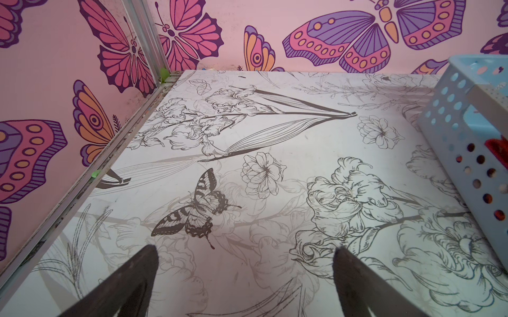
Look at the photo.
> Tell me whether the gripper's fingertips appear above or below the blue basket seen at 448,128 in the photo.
The gripper's fingertips appear below the blue basket seen at 448,128 in the photo.
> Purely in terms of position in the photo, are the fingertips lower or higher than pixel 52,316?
The fingertips are higher in the photo.
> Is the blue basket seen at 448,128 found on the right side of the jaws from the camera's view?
yes
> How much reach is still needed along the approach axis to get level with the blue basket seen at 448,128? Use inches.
Around 4.9 in forward.
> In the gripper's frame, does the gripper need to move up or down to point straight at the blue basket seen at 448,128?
The gripper should go up.
